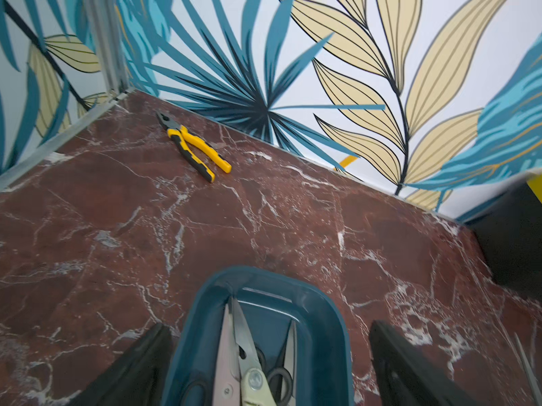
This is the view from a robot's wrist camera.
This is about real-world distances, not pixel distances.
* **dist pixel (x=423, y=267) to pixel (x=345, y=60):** 0.374 m
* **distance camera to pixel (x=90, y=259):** 0.268 m
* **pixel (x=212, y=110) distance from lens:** 0.495 m
